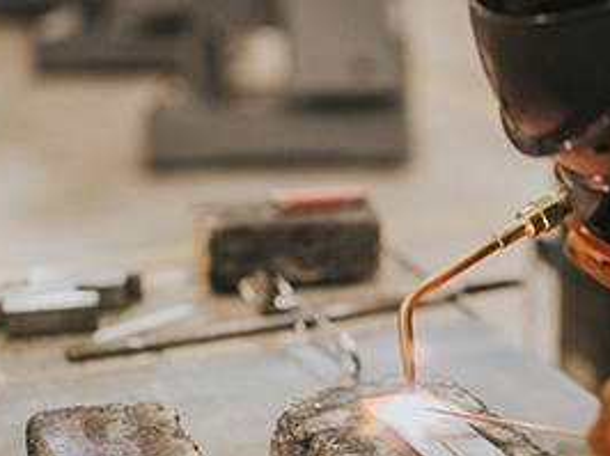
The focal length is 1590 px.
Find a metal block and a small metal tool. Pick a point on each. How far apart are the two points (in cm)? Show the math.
Metal block: at (287, 244), depth ~ 139.0 cm
Small metal tool: at (262, 321), depth ~ 131.0 cm
Difference in the image plane ~ 6.5 cm
Depth difference = 139.0 - 131.0 = 8.0 cm
Total distance = sqrt(difference in the image plane**2 + depth difference**2) = sqrt(6.5**2 + 8.0**2) = 10.3 cm
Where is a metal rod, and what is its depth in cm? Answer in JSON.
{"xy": [510, 422], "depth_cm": 104.0}
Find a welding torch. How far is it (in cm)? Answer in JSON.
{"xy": [501, 239], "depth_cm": 97.1}
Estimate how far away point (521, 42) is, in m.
0.808
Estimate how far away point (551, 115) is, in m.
0.823
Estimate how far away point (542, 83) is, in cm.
81.6
